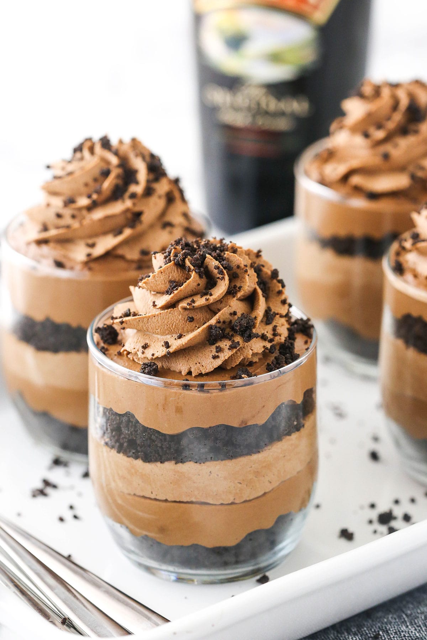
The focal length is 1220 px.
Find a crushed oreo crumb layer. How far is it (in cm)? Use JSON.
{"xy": [199, 436], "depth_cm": 36.7}
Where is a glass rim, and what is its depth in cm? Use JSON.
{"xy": [190, 383], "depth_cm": 36.2}
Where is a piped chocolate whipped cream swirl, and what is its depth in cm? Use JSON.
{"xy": [208, 313], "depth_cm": 38.2}
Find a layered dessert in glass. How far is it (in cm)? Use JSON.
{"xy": [203, 416], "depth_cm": 36.4}
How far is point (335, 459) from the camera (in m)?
0.48
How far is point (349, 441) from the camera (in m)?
0.49
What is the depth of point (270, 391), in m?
0.37
